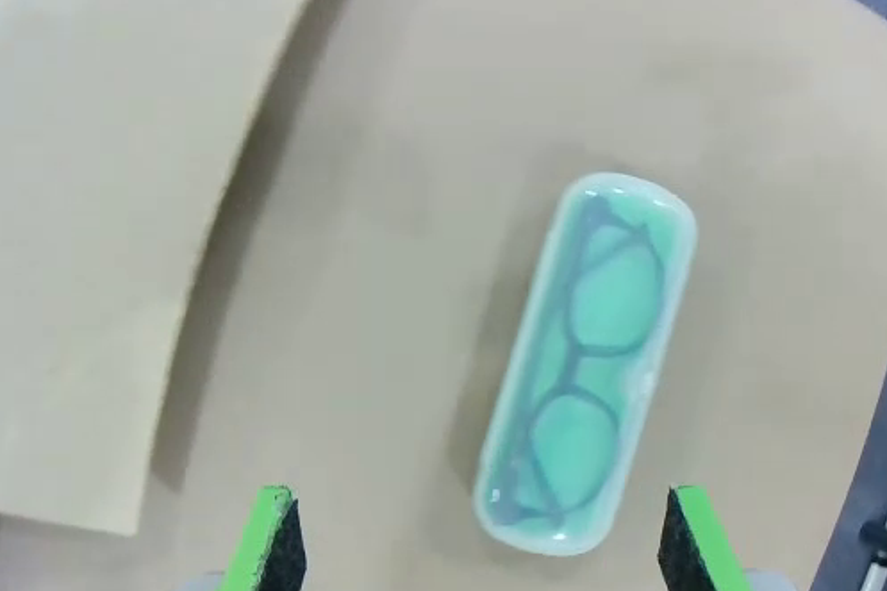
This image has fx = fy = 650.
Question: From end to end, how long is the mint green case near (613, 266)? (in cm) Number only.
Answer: 16.3

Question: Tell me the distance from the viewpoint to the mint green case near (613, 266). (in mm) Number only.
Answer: 264

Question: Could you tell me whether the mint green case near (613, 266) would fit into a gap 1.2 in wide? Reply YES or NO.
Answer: NO

